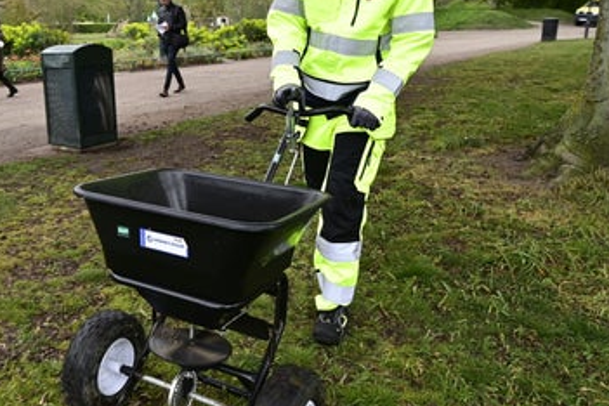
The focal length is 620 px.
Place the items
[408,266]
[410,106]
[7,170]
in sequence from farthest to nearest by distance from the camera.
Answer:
1. [410,106]
2. [7,170]
3. [408,266]

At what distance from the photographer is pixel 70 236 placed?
4.16m

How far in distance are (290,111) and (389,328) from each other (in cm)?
134

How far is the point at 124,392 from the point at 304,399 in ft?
2.75

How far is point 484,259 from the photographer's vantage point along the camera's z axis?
4.02 meters

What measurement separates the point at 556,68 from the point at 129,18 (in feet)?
124

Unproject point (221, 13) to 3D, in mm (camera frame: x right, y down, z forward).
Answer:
(-4599, -10375, 33176)

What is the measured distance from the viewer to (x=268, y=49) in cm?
2050

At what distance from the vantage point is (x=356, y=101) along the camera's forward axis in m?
2.57

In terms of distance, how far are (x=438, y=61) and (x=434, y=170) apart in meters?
11.2

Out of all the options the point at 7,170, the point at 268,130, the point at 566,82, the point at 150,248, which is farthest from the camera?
the point at 566,82

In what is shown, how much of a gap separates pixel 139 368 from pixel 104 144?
15.4 feet

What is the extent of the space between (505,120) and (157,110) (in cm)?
482

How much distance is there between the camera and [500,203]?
4.93 m

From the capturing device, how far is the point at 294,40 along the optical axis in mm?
2887

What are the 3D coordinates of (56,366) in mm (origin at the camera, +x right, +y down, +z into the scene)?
(-1135, 753, 2704)

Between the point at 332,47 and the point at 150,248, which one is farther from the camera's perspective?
the point at 332,47

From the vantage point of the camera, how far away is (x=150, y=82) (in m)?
13.0

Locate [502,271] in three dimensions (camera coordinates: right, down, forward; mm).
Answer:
(1135, 400, 3931)

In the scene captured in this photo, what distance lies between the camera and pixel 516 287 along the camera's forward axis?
376cm

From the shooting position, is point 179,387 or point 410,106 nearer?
point 179,387

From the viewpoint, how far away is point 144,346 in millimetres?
2396

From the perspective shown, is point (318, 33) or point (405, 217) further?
point (405, 217)
